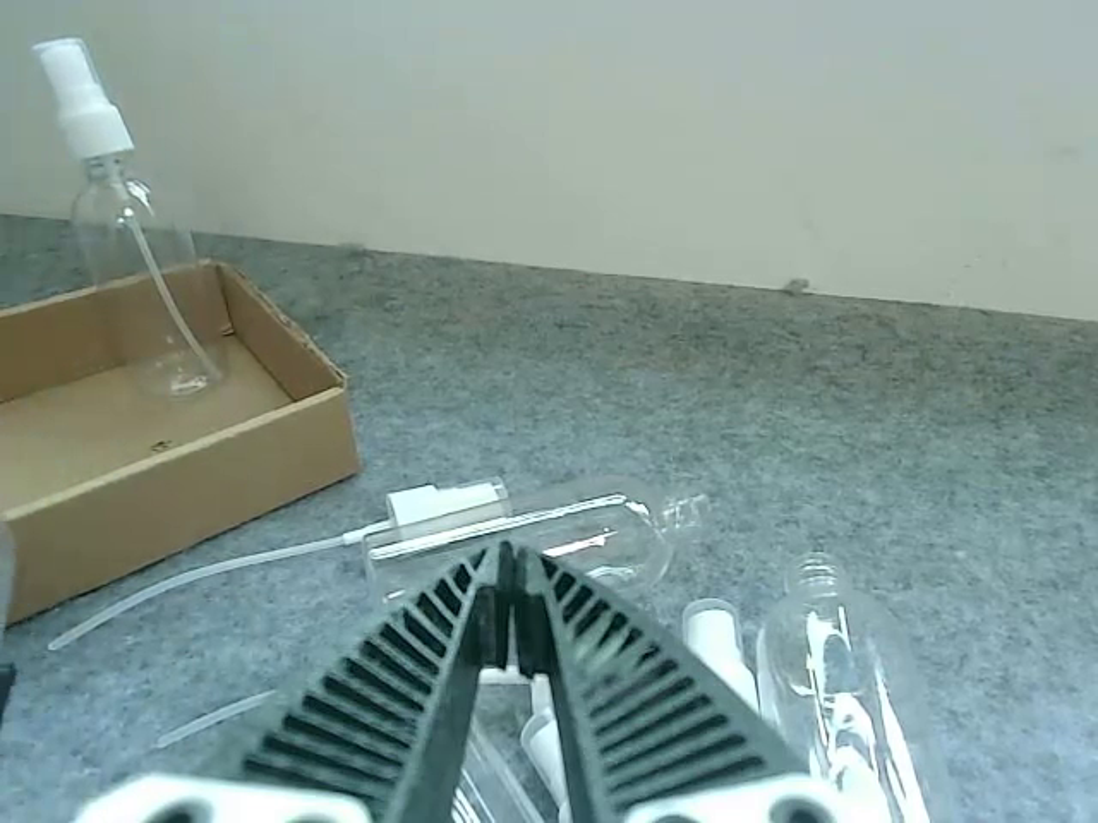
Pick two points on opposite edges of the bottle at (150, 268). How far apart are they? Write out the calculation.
True size ≈ 15.0 cm
Endpoints: (73, 38), (192, 394)
Apparent size = √((192 − 73)² + (394 − 38)²) = 375 px
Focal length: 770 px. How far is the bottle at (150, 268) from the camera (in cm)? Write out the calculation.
Depth = focal length × true size ÷ apparent size = 770 × 15.0 ÷ 375 = 30.8 cm
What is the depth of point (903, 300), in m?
0.426
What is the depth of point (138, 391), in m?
0.361
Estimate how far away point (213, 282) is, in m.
0.385
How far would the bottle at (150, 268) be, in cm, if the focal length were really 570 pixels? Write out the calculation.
Depth = focal length × true size ÷ apparent size = 570 × 15.0 ÷ 375 = 22.8 cm
